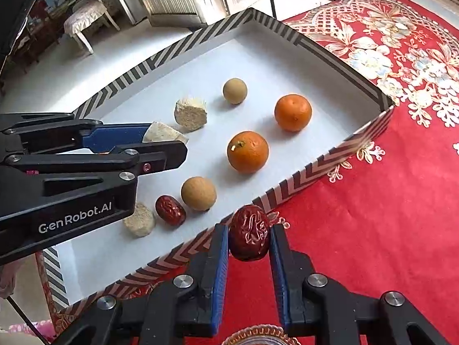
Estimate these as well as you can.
Which edge should a side-to-side scan start from, right or left, if the dark red date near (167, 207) is meant to come ahead of the dark red fruit near (249, 225)?
left
If some code reports x(the dark red date) > x(the dark red fruit near (249, 225)) for this photo, which way across the image, right or left, does its x-axis run?
left
Would it be a mistake to say the dark red fruit near (249, 225) is farther from the camera than the dark red date?
yes
Assuming identical actual sizes, which would cover more pixels: the dark red fruit near (249, 225) or the dark red date?
the dark red fruit
